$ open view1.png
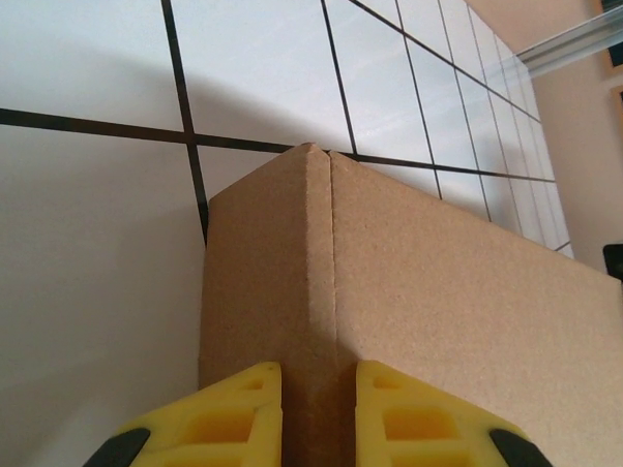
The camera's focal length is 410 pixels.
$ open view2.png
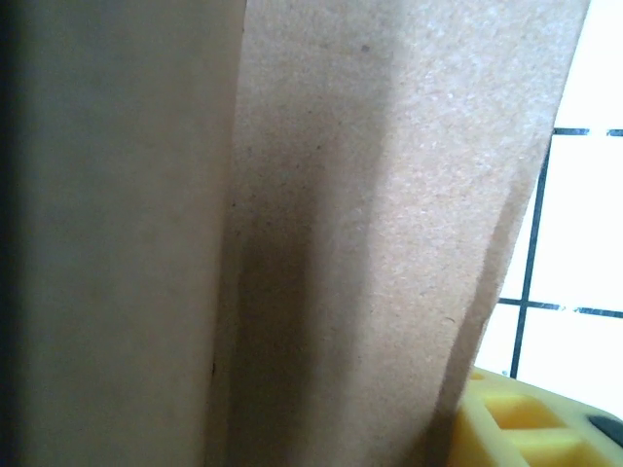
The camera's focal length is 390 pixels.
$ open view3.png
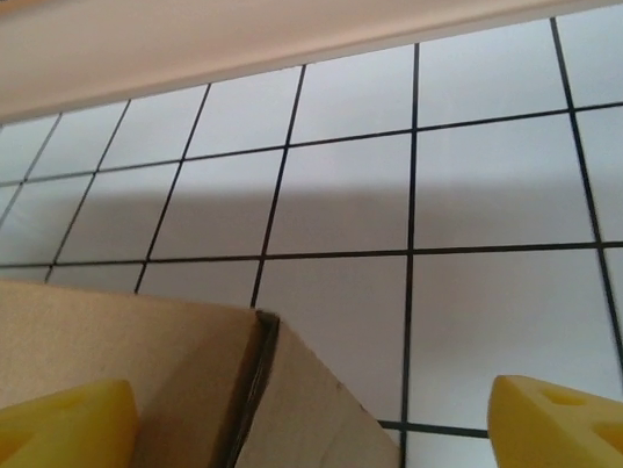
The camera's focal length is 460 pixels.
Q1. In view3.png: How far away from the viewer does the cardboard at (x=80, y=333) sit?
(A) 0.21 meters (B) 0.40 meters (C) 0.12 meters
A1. (C)

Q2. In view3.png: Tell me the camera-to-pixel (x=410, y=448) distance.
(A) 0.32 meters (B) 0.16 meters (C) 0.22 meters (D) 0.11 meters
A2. (C)

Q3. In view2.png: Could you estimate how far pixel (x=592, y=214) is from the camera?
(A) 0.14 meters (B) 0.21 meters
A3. (B)

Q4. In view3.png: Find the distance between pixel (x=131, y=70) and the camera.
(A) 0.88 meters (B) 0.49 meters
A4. (B)

